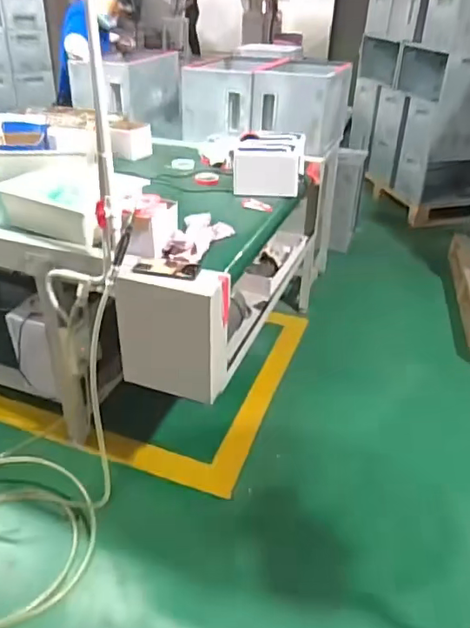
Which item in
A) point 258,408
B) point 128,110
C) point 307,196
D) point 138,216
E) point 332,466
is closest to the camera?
point 138,216

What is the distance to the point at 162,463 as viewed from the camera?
170.9cm

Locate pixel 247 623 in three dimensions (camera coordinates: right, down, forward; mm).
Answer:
(32, 813, 1411)

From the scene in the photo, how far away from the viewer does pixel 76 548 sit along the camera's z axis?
1.487 m

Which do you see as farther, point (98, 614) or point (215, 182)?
point (215, 182)

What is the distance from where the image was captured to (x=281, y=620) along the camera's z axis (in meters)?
1.401

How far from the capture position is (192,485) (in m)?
1.679

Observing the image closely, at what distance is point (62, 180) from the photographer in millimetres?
1656

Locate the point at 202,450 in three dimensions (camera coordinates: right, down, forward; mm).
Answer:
(-108, 453, 1774)

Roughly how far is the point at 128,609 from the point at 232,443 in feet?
1.912

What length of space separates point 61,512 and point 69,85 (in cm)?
181.1

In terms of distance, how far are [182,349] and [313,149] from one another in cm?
114.9

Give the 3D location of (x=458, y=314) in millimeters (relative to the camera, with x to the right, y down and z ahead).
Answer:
(1092, 1, 2621)

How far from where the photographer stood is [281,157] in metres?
1.677

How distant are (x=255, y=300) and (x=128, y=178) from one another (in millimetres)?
582

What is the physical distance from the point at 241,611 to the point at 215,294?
2.858ft

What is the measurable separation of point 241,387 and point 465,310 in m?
1.296

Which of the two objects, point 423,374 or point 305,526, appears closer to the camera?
point 305,526

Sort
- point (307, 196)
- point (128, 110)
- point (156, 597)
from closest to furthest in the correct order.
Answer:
point (156, 597) → point (307, 196) → point (128, 110)

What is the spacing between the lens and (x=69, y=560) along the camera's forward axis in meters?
1.468

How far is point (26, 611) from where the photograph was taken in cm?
135.3

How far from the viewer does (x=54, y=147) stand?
71.82 inches

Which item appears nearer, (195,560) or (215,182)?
(195,560)
